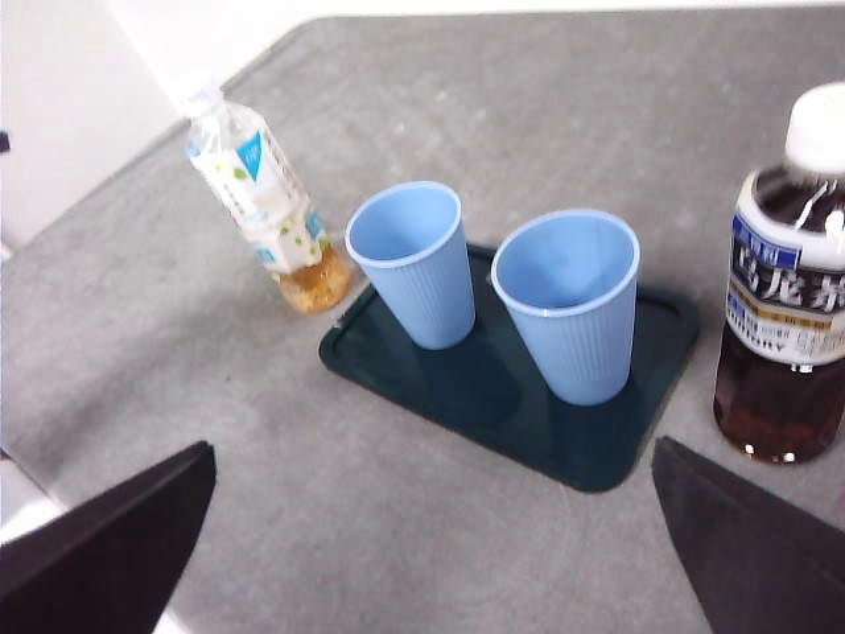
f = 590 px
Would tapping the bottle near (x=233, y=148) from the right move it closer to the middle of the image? No
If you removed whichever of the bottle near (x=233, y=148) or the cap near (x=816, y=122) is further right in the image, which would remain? The bottle
